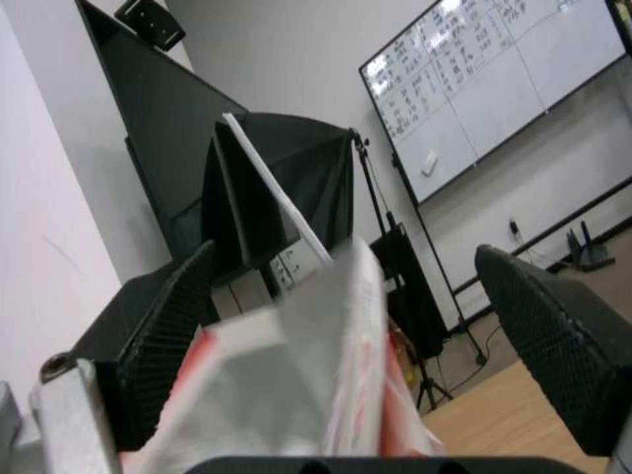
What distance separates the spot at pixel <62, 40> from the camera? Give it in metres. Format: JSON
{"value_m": 0.910}
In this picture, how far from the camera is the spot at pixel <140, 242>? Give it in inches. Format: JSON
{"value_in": 35.0}
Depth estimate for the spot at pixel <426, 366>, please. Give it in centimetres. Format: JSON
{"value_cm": 254.3}
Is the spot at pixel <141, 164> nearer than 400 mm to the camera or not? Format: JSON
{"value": false}
